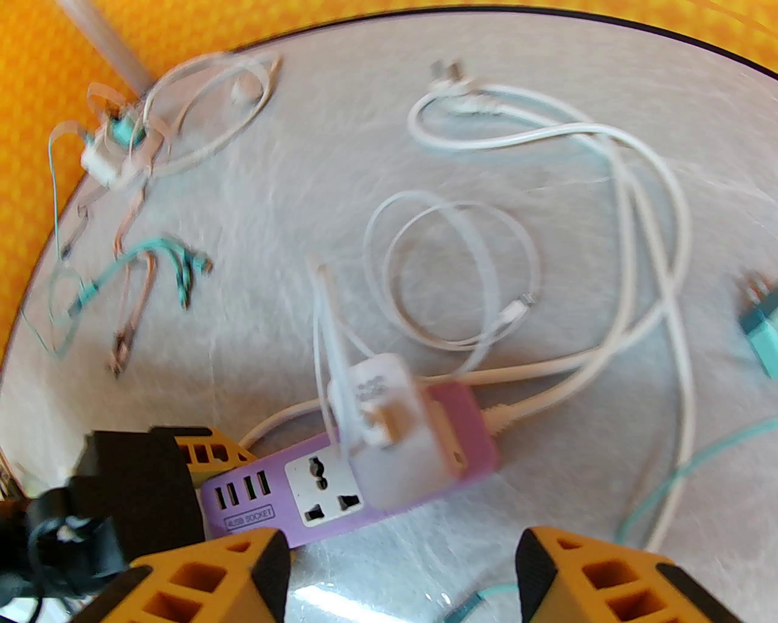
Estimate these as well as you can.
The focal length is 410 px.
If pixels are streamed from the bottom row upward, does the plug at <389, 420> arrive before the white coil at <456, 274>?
Yes.

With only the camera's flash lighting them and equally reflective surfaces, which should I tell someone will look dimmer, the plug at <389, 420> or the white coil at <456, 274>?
The white coil.

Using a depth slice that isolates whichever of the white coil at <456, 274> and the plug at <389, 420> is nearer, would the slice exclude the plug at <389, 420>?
No.

